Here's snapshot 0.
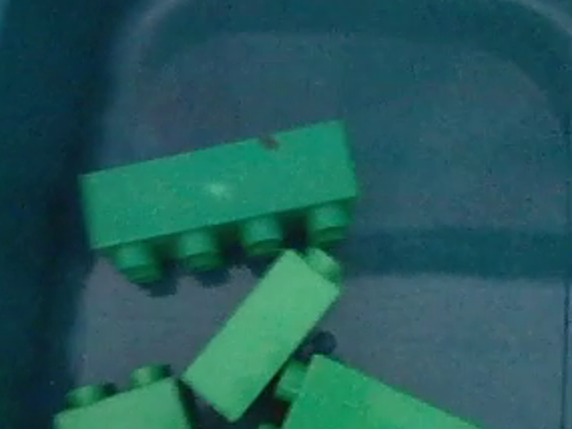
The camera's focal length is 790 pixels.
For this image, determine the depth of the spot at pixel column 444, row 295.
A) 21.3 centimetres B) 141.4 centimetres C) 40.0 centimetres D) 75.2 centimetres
A
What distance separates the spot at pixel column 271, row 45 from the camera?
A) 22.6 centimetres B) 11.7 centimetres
A
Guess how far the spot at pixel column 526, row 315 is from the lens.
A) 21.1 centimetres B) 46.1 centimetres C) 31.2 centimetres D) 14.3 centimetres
A
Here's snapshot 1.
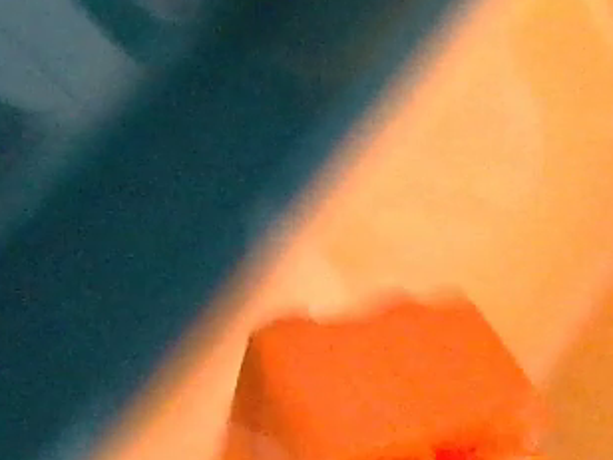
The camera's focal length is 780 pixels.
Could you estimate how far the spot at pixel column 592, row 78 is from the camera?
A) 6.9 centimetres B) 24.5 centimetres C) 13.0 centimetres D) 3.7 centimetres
B
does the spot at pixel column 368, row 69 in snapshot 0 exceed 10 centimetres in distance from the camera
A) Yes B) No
A
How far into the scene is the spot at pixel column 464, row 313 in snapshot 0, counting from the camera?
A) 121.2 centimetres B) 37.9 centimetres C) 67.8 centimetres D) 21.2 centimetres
D
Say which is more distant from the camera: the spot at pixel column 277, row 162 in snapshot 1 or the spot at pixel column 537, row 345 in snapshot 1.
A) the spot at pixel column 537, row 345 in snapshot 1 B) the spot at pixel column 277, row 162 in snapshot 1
A
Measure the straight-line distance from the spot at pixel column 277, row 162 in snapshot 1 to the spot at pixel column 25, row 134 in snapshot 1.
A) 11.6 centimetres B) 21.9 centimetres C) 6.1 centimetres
C
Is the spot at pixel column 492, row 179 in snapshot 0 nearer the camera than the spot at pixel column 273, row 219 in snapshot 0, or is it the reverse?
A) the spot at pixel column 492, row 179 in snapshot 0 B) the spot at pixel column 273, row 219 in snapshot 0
B
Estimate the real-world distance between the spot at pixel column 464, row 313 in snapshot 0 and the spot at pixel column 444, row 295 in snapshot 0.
0.7 centimetres
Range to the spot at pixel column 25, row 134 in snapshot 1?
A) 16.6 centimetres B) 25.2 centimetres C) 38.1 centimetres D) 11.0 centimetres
A
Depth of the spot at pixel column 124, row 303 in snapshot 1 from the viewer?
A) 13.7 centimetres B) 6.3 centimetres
A
